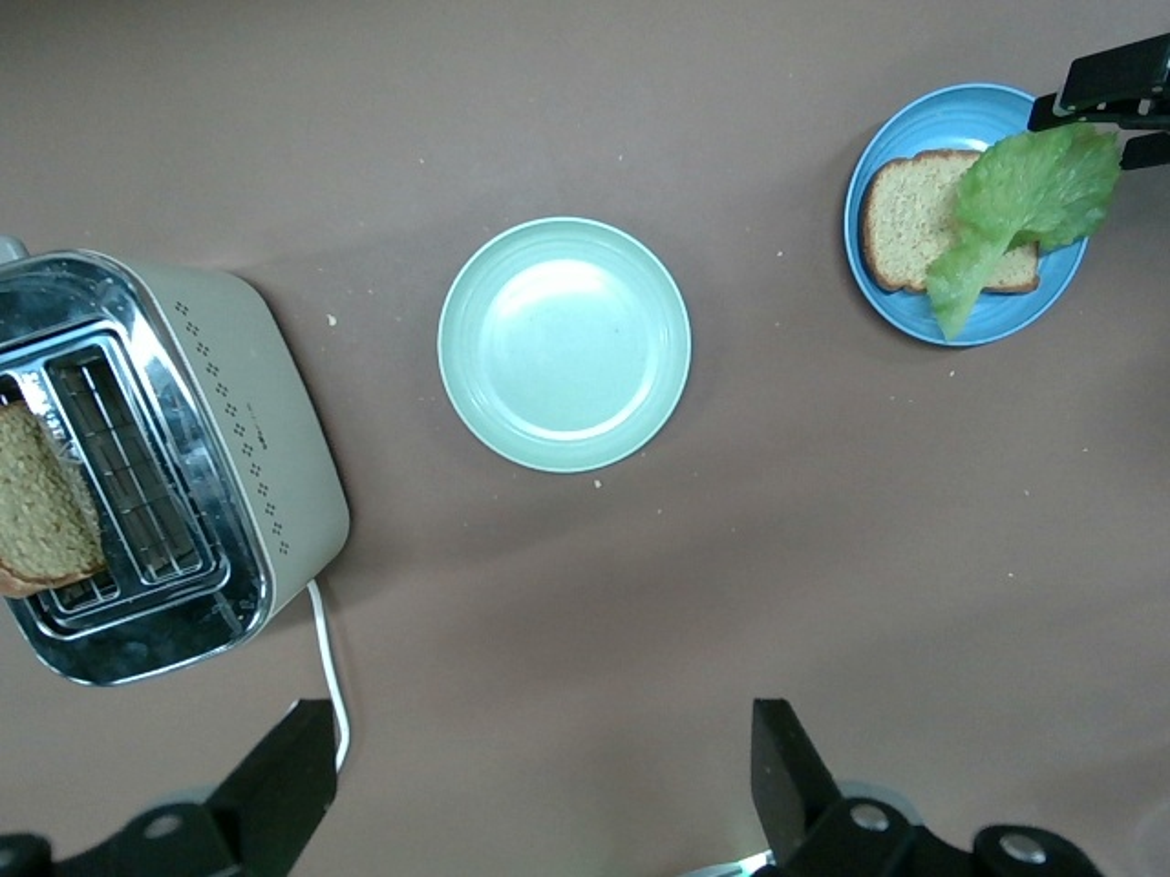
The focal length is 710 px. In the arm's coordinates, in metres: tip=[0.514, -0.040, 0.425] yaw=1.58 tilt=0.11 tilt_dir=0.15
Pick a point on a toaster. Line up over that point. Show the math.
Toaster: pixel (156, 369)
Going straight down, the gripper lands at: (570, 422)
Gap right in the picture ≈ -0.229 m
Gap up in the picture ≈ 0.064 m
Picture right, in the arm's axes = (cos(yaw), sin(yaw)) = (cos(1.58), sin(1.58)) = (-0.009, 1.000)
Picture up, in the arm's axes = (-sin(yaw), cos(yaw)) = (-1.000, -0.009)
Move = gap right × picture right + gap up × picture up = -0.229 × (-0.009, 1.000) + 0.064 × (-1.000, -0.009) = (-0.062, -0.230) m
New position = tip + move = (0.514, -0.040) + (-0.062, -0.230) = (0.452, -0.270) m
Distance to move = √((-0.062)² + (-0.230)²) = 0.238 m
Lined up before moving (within 0.02 m)? 0.238 ≥ 0.02, so no
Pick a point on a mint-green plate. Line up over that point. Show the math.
Mint-green plate: pixel (562, 324)
Going straight down, the gripper lands at: (570, 422)
Gap right in the picture ≈ -0.005 m
Gap up in the picture ≈ 0.080 m
Picture right, in the arm's axes = (cos(yaw), sin(yaw)) = (cos(1.58), sin(1.58)) = (-0.009, 1.000)
Picture up, in the arm's axes = (-sin(yaw), cos(yaw)) = (-1.000, -0.009)
Move = gap right × picture right + gap up × picture up = -0.005 × (-0.009, 1.000) + 0.080 × (-1.000, -0.009) = (-0.080, -0.006) m
New position = tip + move = (0.514, -0.040) + (-0.080, -0.006) = (0.434, -0.046) m
Distance to move = √((-0.080)² + (-0.006)²) = 0.080 m
Lined up before moving (within 0.02 m)? 0.080 ≥ 0.02, so no
